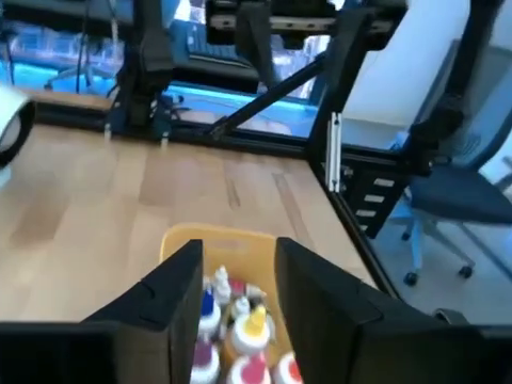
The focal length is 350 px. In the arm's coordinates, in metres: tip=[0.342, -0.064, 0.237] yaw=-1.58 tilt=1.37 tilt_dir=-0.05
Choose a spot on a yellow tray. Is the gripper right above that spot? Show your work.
Yellow tray: pixel (241, 250)
Going straight down, the gripper lands: below the picture
Gap right in the picture ≈ 0.058 m
Gap up in the picture ≈ 0.218 m
Picture right, in the arm's axes = (cos(yaw), sin(yaw)) = (cos(-1.58), sin(-1.58)) = (-0.009, -1.000)
Picture up, in the arm's axes = (-sin(yaw), cos(yaw)) = (1.000, -0.009)
Move = gap right × picture right + gap up × picture up = 0.058 × (-0.009, -1.000) + 0.218 × (1.000, -0.009) = (0.217, -0.060) m
Target = tip + move = (0.342, -0.064) + (0.217, -0.060) = (0.559, -0.124) m
Distance to move = √(0.217² + (-0.060)²) = 0.225 m
Lined up (within 0.02 m)? 0.225 ≥ 0.02, so no
